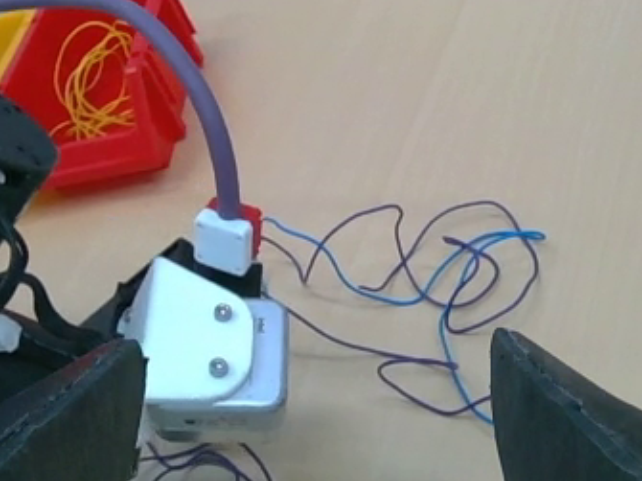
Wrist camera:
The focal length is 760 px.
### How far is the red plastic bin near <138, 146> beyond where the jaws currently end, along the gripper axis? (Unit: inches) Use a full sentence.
Looking down the gripper's axis, the fingertips are behind the red plastic bin near <138, 146> by 12 in.

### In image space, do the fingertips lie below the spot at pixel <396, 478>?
No.

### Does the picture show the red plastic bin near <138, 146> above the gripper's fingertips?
Yes.

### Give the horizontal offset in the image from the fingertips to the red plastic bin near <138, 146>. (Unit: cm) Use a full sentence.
The off-center distance of the red plastic bin near <138, 146> from the gripper centerline is 13 cm left.

